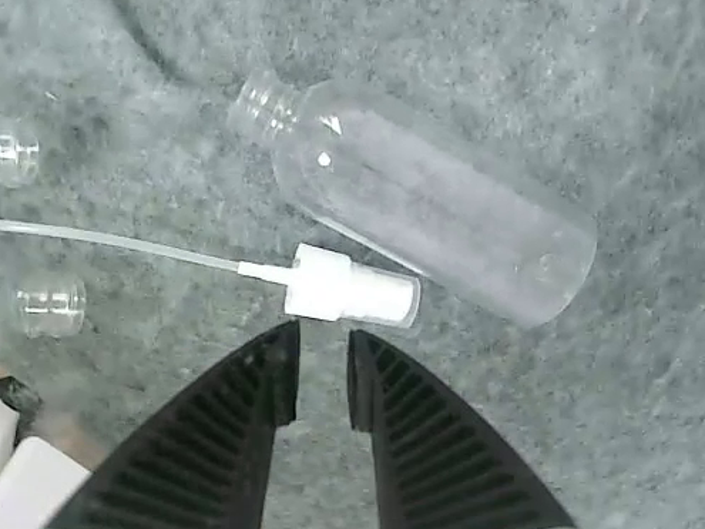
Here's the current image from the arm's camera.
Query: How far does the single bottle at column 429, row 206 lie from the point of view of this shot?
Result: 8.5 inches.
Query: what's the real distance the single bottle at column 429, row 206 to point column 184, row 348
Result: Somewhere around 3.9 inches.
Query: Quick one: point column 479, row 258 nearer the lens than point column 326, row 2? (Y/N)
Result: N
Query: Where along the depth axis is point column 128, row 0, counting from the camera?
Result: 7.4 inches or so.
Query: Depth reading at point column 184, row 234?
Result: Close to 8.4 inches.
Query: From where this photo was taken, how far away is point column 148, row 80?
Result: Its depth is about 7.7 inches.
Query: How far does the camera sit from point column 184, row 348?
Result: Depth: 8.9 inches.
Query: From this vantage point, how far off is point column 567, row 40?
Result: Approximately 7.9 inches.
